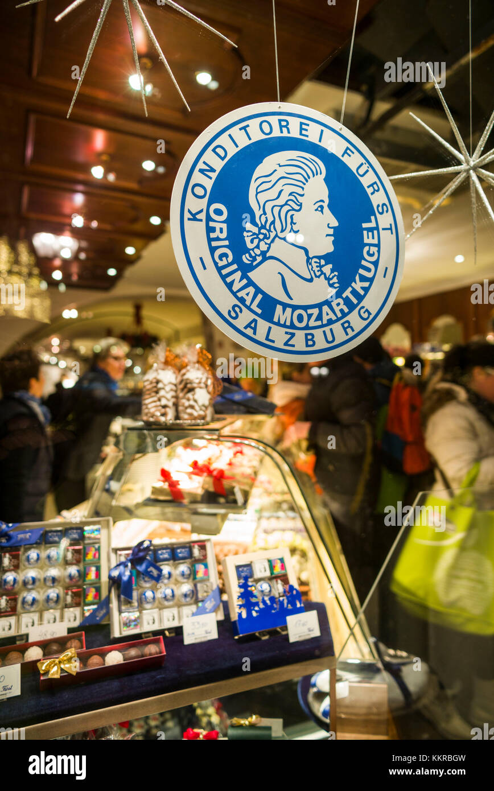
[INFO] the person wearing glasses @ [88, 420]–the wrapped candy @ [161, 387] distance: 0.8 m
[INFO] the orange backpack @ [404, 431]–point [252, 244] distance: 1.4 m
[INFO] point [272, 569]–point [25, 417] distance: 1.0 m
[INFO] sensor-to-person wearing glasses distance: 2.1 m
[INFO] the wrapped candy @ [161, 387] distance from lens: 1.4 m
[INFO] point [272, 569] z distance from camera: 1.3 m
[INFO] which nearer point [25, 417] vs the orange backpack: point [25, 417]
[INFO] point [252, 244] camera depth: 1.1 m
